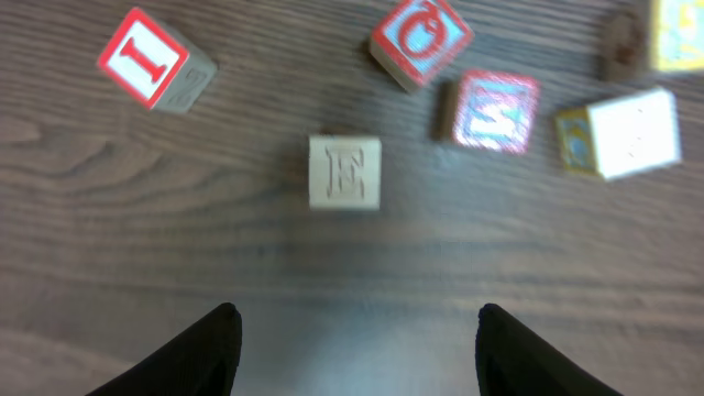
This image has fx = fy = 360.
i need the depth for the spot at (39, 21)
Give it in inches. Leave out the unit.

6.9

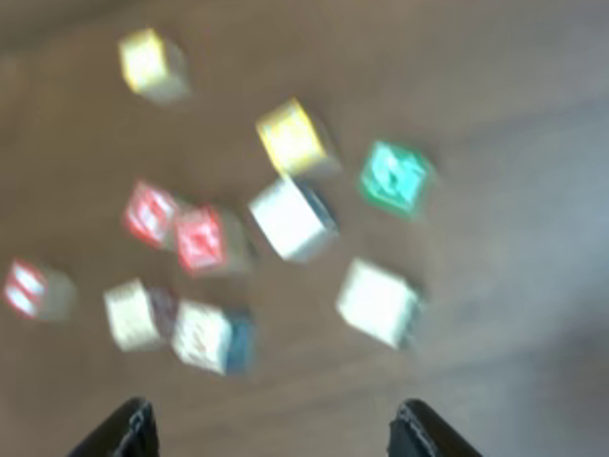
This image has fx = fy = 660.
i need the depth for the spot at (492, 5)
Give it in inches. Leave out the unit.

14.2

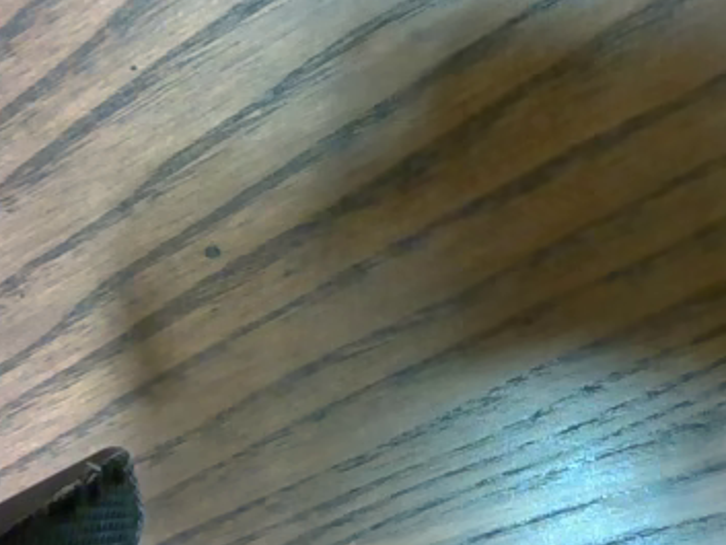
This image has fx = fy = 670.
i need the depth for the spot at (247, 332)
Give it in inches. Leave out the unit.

4.3

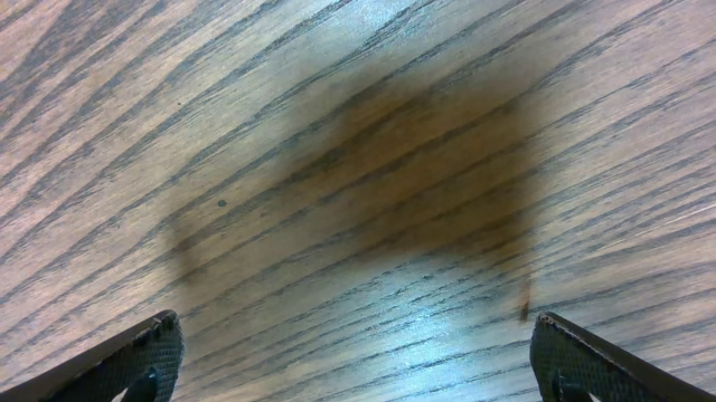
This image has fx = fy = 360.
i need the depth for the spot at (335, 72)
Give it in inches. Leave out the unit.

3.5

